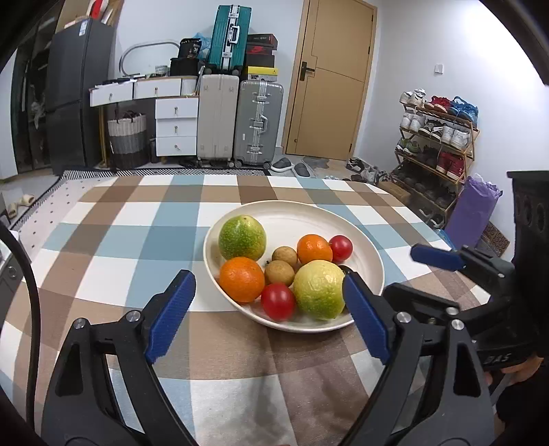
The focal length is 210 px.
Query: Give me the range from the camera to the surface at column 129, row 190. Give it in meters. Leave out the unit.
Result: 0.358
Query: depth from camera for the surface at column 187, row 247
Give it in meters. Leave out the unit.
Result: 0.260
Query: How far is the surface at column 331, row 337 to the surface at column 378, row 151? Give it in meters. Leave out the unit.
Result: 2.794
Query: The surface at column 378, row 151 is how far from the camera? Give it in meters. Leave out the unit.
Result: 2.412
Query: What depth does the camera see the surface at column 224, row 47 at? Give it in meters. Leave out the unit.
Result: 1.215
Query: Judging by depth only, is the surface at column 331, row 337 nearer to the viewer than the surface at column 237, row 162? Reply YES or NO.
Result: YES
